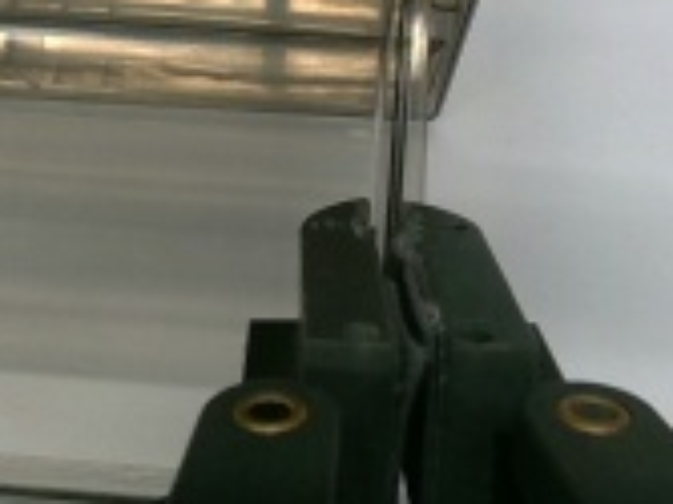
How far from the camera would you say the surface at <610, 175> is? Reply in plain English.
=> From where the picture was taken, the surface at <610, 175> is about 6.3 inches away.
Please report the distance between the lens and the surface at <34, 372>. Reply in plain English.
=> The distance between the camera and the surface at <34, 372> comes out to 5.9 inches.
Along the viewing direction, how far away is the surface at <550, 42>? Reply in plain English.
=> The depth of the surface at <550, 42> is 6.5 inches.
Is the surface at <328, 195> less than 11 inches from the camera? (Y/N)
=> Y
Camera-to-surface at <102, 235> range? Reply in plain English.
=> Seen from the camera, the surface at <102, 235> lies at a depth of 6.1 inches.
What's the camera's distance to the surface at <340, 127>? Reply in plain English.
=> The camera is separated from the surface at <340, 127> by 6.3 inches.
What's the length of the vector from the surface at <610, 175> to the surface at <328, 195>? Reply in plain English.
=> The 3D distance between the surface at <610, 175> and the surface at <328, 195> comes to 2.0 inches.
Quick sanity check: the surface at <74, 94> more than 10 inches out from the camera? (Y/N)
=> N
